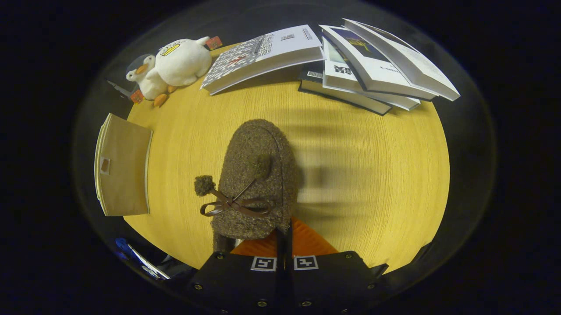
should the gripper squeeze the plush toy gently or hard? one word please gently
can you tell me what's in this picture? a fisheye view of a wooden table with a brown fuzzy slipper near the gripper, some books, a white plush bird and a beige boxy item around it.
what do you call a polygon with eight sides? an octagon
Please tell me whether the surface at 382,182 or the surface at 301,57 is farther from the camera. the surface at 382,182
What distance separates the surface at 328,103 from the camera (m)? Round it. roughly 0.22 metres
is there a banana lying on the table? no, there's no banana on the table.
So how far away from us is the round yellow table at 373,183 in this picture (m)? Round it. roughly 0.20 metres
